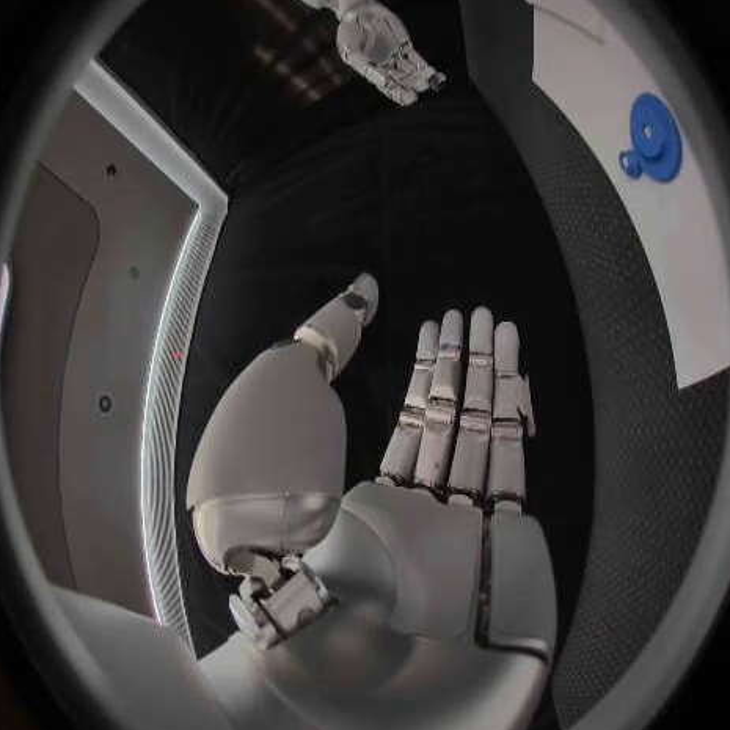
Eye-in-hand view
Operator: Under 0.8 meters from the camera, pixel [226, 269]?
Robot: no
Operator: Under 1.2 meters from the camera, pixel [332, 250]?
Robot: yes
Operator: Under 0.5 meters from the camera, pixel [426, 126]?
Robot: no
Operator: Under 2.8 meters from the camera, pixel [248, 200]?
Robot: yes
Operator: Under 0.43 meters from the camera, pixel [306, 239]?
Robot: no
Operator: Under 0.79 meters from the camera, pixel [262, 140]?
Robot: no
